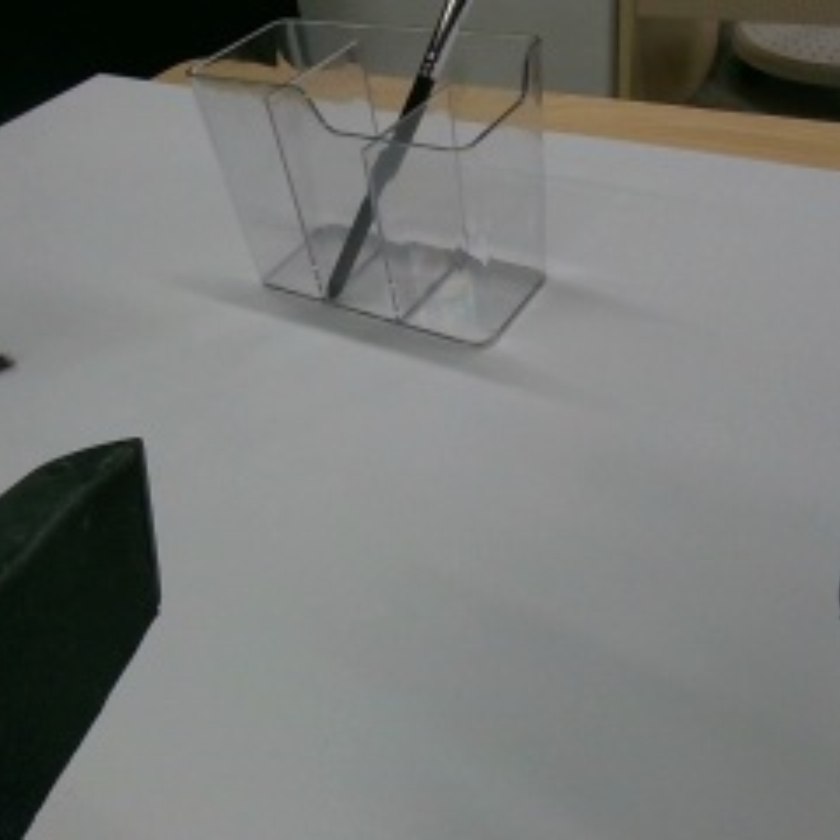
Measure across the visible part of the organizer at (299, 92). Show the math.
Physical span ≈ 13.1 cm
Edges: (229, 183), (544, 183)
Span in pixels = 544 - 229 = 315 px
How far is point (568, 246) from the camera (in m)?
0.35
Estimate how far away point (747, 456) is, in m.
0.25
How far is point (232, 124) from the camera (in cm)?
29.7
